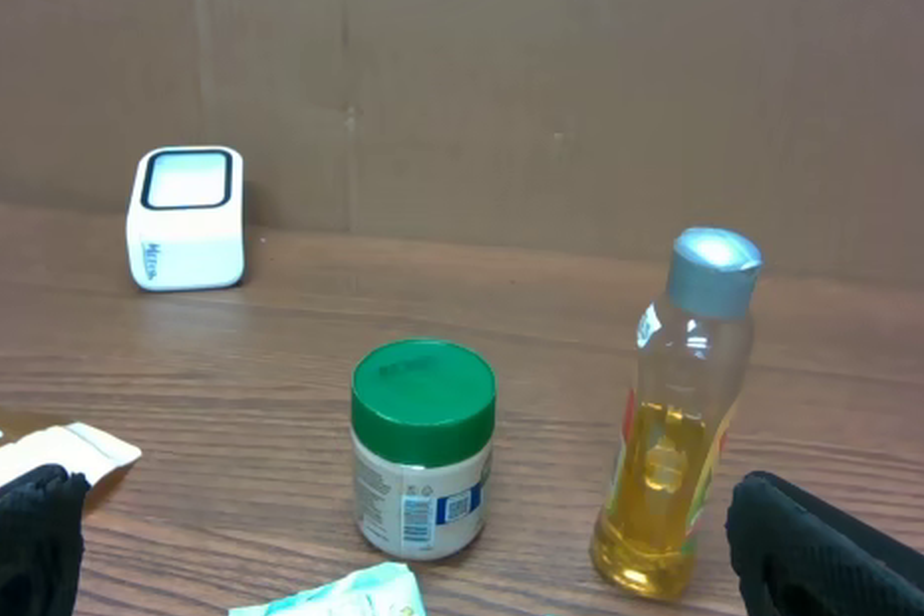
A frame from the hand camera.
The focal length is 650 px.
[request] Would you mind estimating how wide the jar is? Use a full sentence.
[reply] Measured across, the jar comes to 5.9 cm.
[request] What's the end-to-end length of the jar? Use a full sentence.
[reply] In real life, the jar is about 9.9 cm long.
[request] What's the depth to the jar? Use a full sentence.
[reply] Looking through the camera, the jar is about 28.4 cm away.
